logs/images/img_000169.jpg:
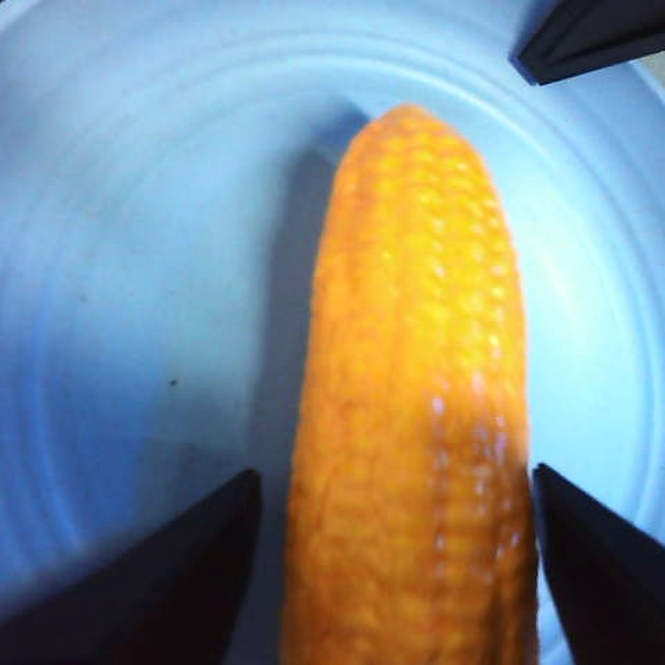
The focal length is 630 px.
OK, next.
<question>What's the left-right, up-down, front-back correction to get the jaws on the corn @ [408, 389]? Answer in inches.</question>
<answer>0.0 inches right, then 0.9 inches up, then 0.2 inches back</answer>
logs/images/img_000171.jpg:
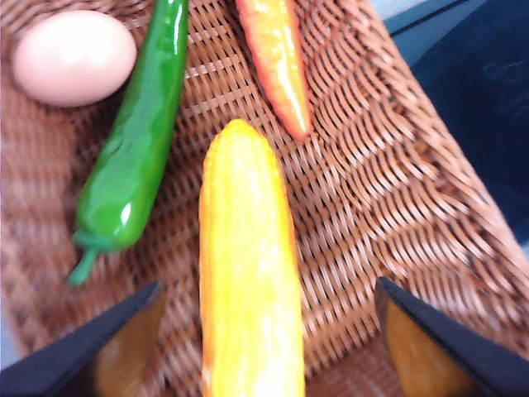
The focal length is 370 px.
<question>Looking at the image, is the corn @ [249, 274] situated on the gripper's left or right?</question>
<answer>left</answer>
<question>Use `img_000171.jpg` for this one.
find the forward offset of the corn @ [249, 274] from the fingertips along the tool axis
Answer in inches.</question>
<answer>~1.4 inches</answer>
